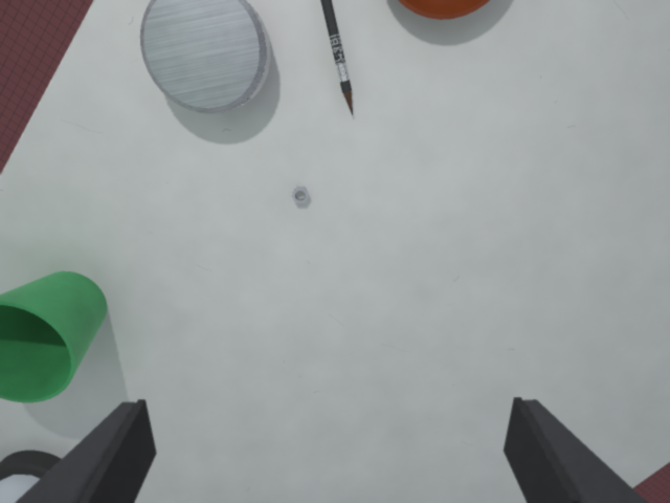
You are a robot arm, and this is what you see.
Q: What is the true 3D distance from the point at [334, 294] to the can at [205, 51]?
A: Roughly 22.3 centimetres
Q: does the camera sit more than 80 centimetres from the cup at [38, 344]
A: No
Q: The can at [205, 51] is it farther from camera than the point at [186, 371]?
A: No
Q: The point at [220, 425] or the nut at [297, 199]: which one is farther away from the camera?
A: The point at [220, 425]
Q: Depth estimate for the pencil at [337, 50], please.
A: Roughly 32.2 centimetres
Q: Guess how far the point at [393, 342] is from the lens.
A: Roughly 42.4 centimetres
